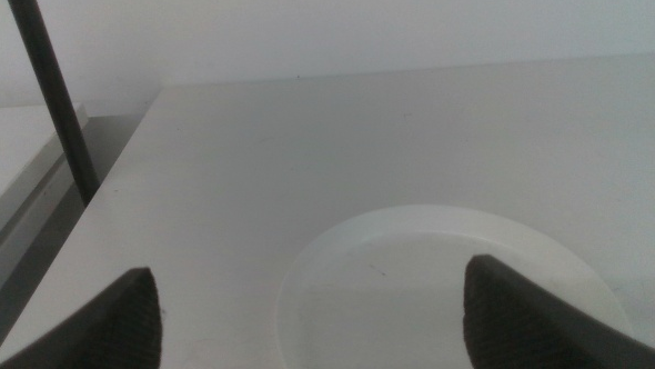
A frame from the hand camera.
For the fingers to line up with the white bowl located at (x=445, y=280), the hand should shift 8.7 cm to the right.
The distance separating the dark pole located at (x=50, y=80) from the fingertips is 34.9 cm.
Depth-wise, along the approach, the white bowl located at (x=445, y=280) lies in front of the fingers by 16.8 cm.
